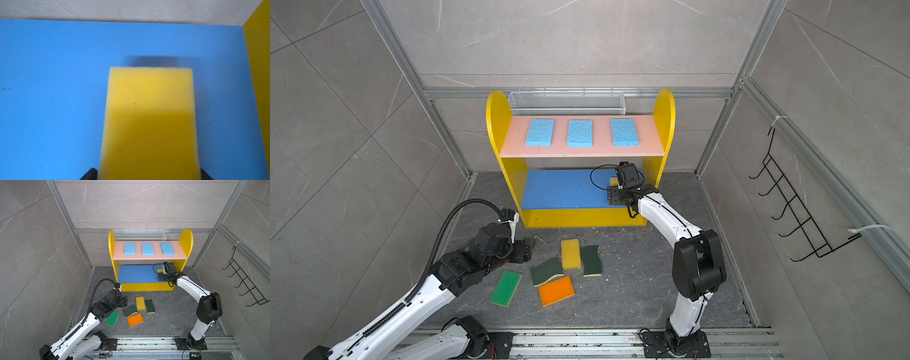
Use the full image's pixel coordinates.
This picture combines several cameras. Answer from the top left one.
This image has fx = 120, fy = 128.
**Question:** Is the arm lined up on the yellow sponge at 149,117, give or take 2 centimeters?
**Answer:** no

